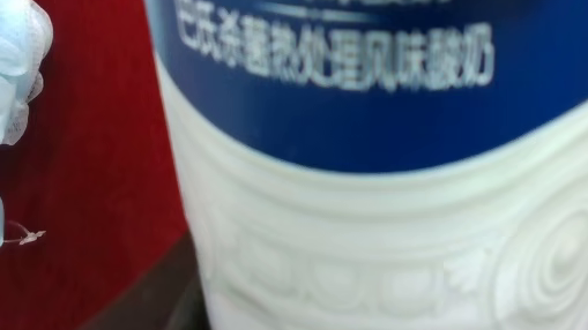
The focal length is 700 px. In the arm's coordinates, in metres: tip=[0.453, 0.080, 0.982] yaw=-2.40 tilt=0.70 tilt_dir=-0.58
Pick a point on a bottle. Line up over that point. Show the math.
Bottle: at (399, 73)
Where the gripper would land: (394, 235)
Error right in the picture ≈ 0.013 m
Error up in the picture ≈ 0.011 m
Picture right, in the arm's axes = (cos(yaw), sin(yaw)) = (cos(-2.40), sin(-2.40)) = (-0.737, -0.675)
Picture up, in the arm's axes = (-sin(yaw), cos(yaw)) = (0.675, -0.737)
Move = error right × picture right + error up × picture up = 0.013 × (-0.737, -0.675) + 0.011 × (0.675, -0.737) = (-0.002, -0.017) m
Target = tip + move = (0.453, 0.080) + (-0.002, -0.017) = (0.451, 0.063) m
Distance to move = √((-0.002)² + (-0.017)²) = 0.017 m
Already lined up (within 0.02 m)? 0.017 < 0.02, so yes
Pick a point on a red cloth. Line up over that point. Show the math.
Red cloth: at (88, 177)
Where the gripper would land: (394, 235)
Error right in the picture ≈ -0.208 m
Error up in the picture ≈ 0.044 m
Picture right, in the arm's axes = (cos(yaw), sin(yaw)) = (cos(-2.40), sin(-2.40)) = (-0.737, -0.675)
Picture up, in the arm's axes = (-sin(yaw), cos(yaw)) = (0.675, -0.737)
Move = error right × picture right + error up × picture up = -0.208 × (-0.737, -0.675) + 0.044 × (0.675, -0.737) = (0.183, 0.108) m
Target = tip + move = (0.453, 0.080) + (0.183, 0.108) = (0.636, 0.188) m
Distance to move = √(0.183² + 0.108²) = 0.212 m
Already lined up (within 0.02 m)? 0.212 ≥ 0.02, so no
